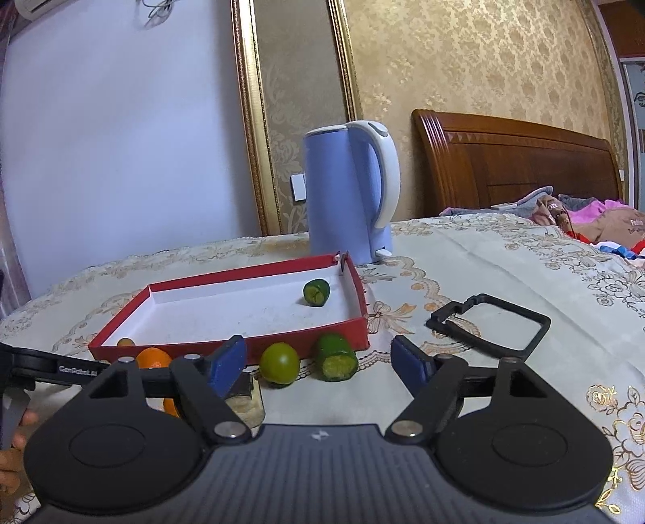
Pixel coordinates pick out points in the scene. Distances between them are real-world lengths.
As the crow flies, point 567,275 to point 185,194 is 44.9 inches.
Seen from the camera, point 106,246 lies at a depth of 39.4 inches.
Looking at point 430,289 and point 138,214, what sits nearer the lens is point 430,289.
